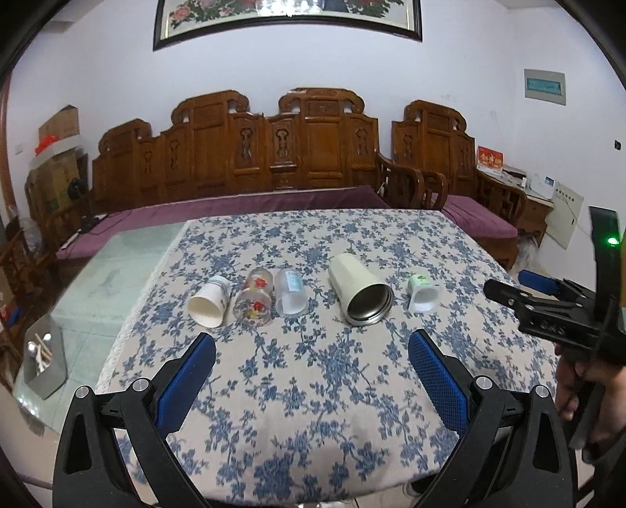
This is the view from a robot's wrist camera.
Question: In terms of depth, which comes first from the camera: pixel (343, 448) or pixel (174, 305)? Reply in plain English.
Answer: Pixel (343, 448).

Question: Compute the depth of pixel (329, 353) in camera coordinates. Measure in inches. Reply in plain English.
Answer: I'd say 14.6in.

Question: Pixel (407, 270) — depth, in inches? Reply in plain English.
Answer: I'd estimate 21.7in.

Question: Compared with pixel (215, 403), is pixel (470, 289) closer to the camera?
Answer: nope

Question: what depth is pixel (502, 307) at
Measure in inches. Reply in plain English.
Answer: Looks like 17.0in.

